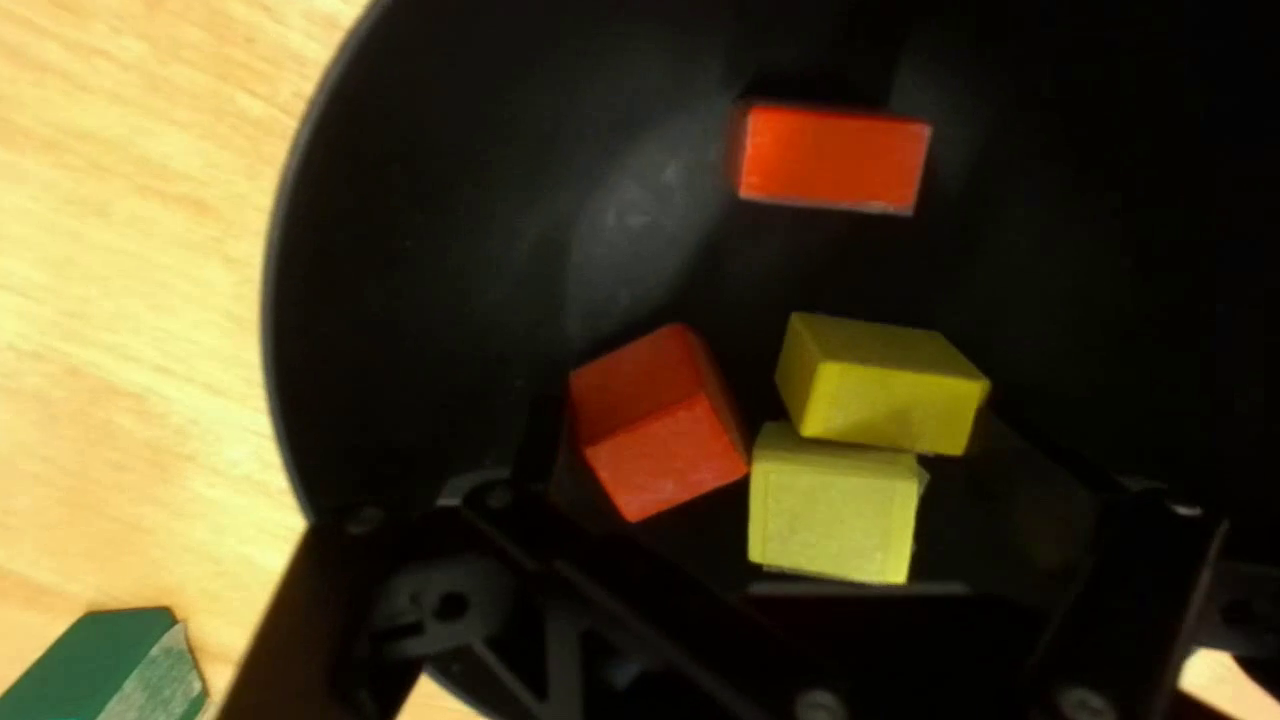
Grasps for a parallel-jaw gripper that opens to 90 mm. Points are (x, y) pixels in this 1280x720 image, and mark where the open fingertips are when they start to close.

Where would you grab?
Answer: [[796, 242], [827, 42]]

